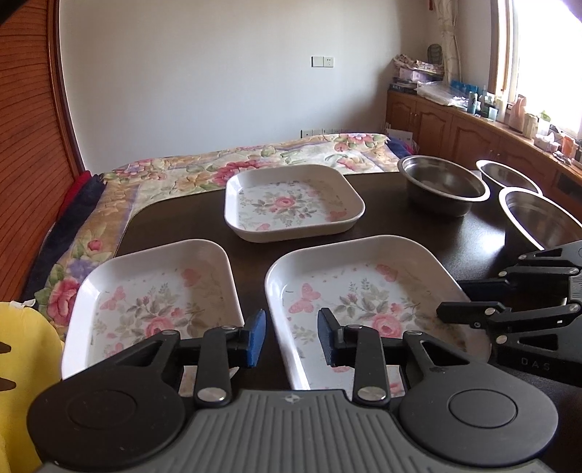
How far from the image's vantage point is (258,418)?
0.165ft

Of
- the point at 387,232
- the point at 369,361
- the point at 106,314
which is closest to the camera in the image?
the point at 369,361

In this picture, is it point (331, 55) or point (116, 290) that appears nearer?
point (116, 290)

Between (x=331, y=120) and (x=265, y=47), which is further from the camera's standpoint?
(x=331, y=120)

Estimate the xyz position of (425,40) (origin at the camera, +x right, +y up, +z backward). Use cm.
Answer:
(111.3, 183.4, -157.5)

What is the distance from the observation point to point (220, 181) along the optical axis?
0.968 metres

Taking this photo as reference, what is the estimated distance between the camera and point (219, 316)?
19.2 cm

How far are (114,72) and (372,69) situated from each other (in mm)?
1946

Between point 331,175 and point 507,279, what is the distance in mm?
245

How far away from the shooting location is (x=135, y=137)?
5.276ft

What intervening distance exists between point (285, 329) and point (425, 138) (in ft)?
6.371

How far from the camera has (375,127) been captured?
2065 mm

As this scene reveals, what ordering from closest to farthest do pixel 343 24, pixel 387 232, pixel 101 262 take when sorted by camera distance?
pixel 387 232
pixel 101 262
pixel 343 24

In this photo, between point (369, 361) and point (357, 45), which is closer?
point (369, 361)

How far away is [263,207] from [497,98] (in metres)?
1.886

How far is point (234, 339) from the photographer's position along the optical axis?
96 millimetres

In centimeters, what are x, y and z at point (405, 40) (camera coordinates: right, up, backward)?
(90.4, 175.6, -157.8)

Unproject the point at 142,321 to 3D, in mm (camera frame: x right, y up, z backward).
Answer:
(-120, -53, -184)

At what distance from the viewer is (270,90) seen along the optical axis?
169.9 centimetres

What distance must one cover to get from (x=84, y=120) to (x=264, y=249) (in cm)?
213.1

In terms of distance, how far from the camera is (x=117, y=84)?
1311mm

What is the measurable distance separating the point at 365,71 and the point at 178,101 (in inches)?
56.23

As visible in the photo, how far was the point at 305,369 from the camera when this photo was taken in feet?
0.516
